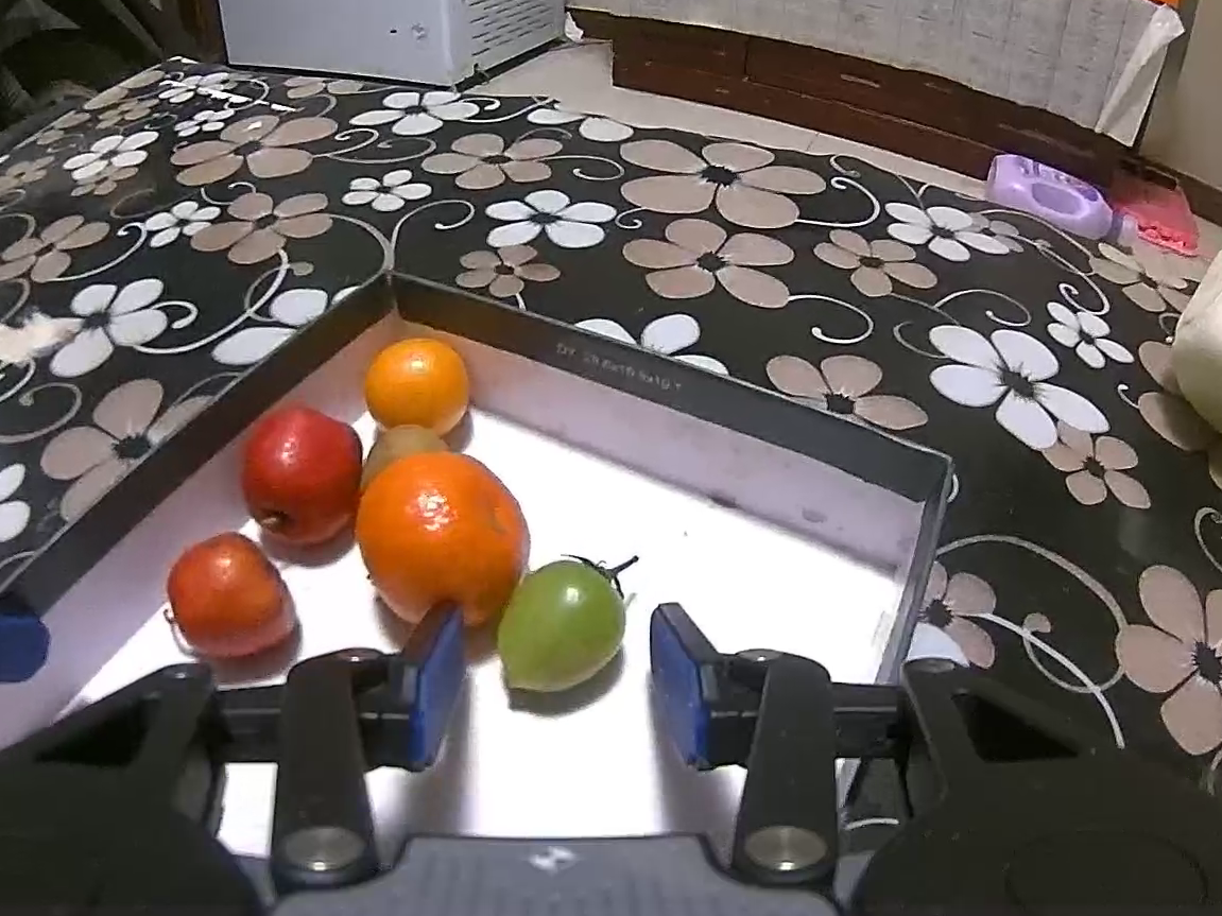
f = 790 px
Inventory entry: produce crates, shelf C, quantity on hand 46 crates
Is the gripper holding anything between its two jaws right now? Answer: No, the jaws are open and not gripping anything
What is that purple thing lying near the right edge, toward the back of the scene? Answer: It looks like a light purple plastic bottle with a built-in handle, lying on its side.
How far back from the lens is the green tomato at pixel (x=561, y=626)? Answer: 16.3 centimeters
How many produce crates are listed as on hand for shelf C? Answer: 46 crates
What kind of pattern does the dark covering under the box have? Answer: White and tan flowers with curling vines
